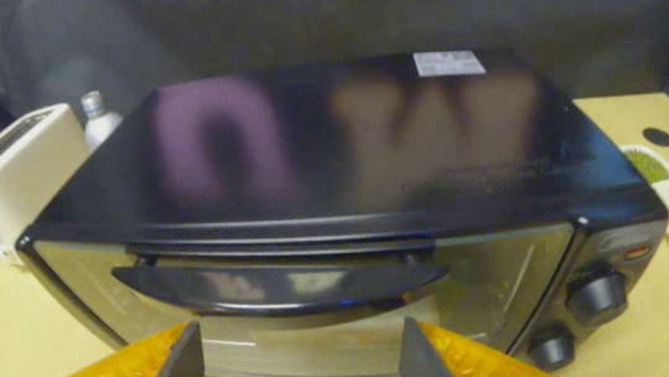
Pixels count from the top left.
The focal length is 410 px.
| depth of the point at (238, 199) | 18.0 cm |
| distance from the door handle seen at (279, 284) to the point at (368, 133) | 10.5 cm |
